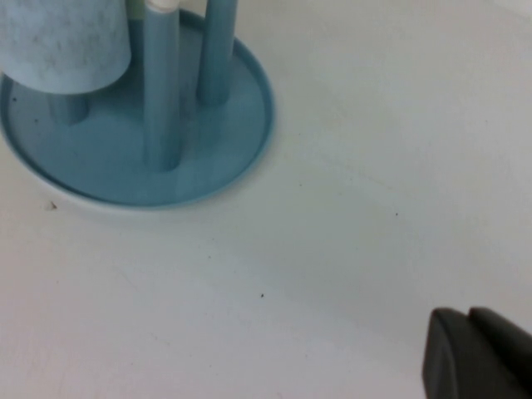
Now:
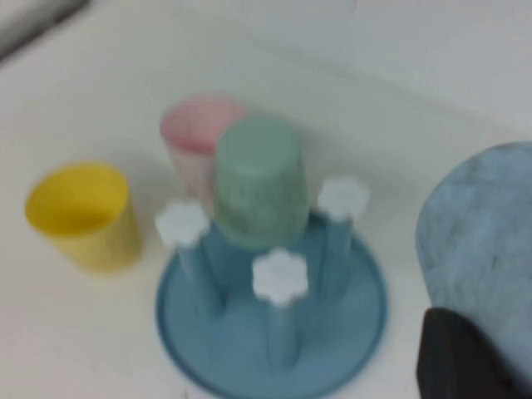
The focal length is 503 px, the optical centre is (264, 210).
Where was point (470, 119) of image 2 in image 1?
out of view
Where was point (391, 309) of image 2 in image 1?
[278, 114]
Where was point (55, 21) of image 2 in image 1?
out of view
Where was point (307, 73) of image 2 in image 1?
out of view
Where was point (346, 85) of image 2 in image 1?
out of view
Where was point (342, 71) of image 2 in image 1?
out of view
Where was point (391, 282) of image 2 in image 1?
[276, 90]
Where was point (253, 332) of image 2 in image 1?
[125, 135]
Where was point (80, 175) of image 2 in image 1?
out of view
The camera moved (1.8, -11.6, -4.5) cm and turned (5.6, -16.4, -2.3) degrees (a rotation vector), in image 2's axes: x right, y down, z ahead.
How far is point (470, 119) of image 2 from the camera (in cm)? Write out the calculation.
Same point in image 1: out of view, so can't triangulate
Estimated depth ≈ 55.3 cm
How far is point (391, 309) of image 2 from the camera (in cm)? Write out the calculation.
Same point in image 1: (278, 114)
Lens distortion: small
Corrected for the turn = (278, 114) rotated by (-5.6, 16.4, 2.3) degrees = (429, 165)
Parallax in y = 165 − 309 = -144 px
Pixels from centre = 165 − 210 = -45 px
Depth = (focal length × move down − pixels from centre × move ahead) ÷ parallax = (503 × (-11.6) − (-45) × (-4.5)) ÷ (-144) = (-5834.8 − 202.5) ÷ (-144) = -6037.3 ÷ (-144) = 41.9 cm
